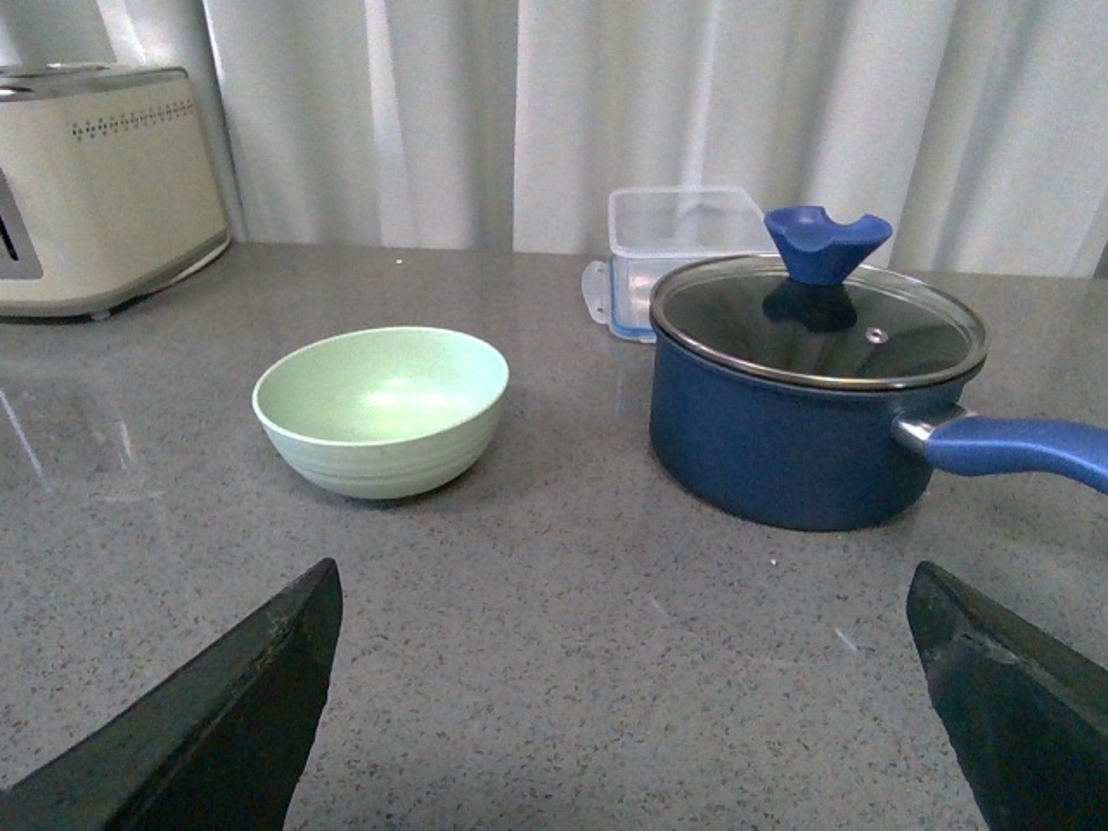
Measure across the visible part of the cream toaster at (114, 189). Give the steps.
Physical size ≈ 20.2 cm
Edge pixels: (114, 66), (114, 305)
Apparent size = 305 - 66 = 239 px
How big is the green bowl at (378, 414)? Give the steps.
Physical size ≈ 11.9 cm
Edge pixels: (255, 412), (499, 412)
Apparent size = 499 - 255 = 244 px
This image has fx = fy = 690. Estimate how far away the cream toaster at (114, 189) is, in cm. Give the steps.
Distance from the camera = focal length · physical size / apparent size = 690 · 20.2 / 239 = 58.3 cm
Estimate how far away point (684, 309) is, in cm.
35.5
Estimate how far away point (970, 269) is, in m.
0.698
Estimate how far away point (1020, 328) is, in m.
0.568
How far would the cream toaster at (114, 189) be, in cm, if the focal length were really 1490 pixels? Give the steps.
Distance from the camera = focal length · physical size / apparent size = 1490 · 20.2 / 239 = 125.9 cm
